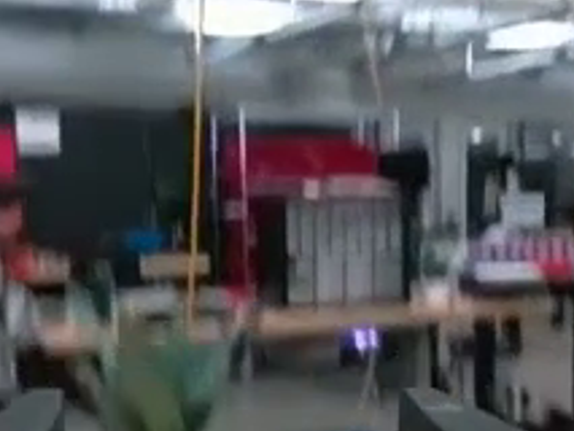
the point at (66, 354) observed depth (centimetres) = 238.9
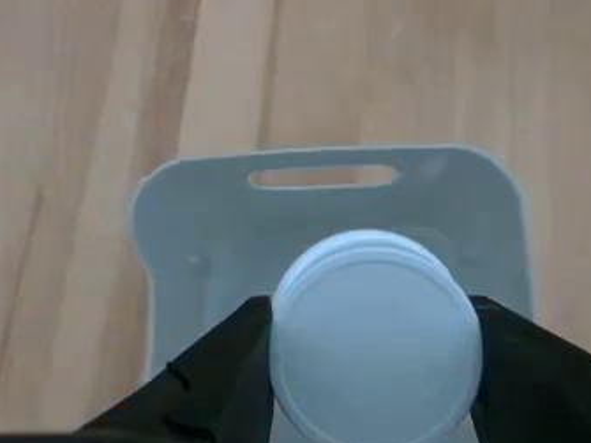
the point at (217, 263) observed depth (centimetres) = 27.5
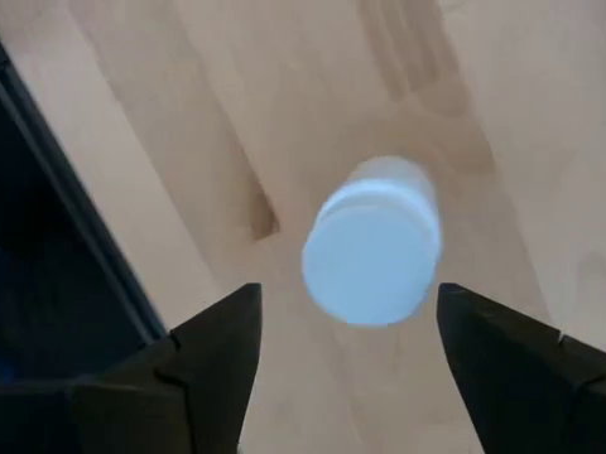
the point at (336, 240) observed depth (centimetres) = 10.5
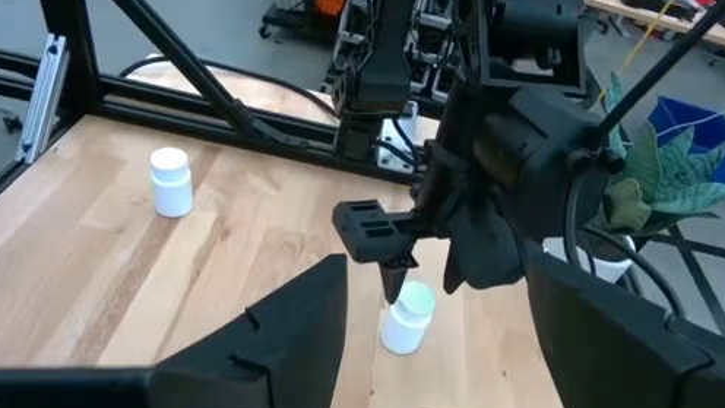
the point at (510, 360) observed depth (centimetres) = 48.0
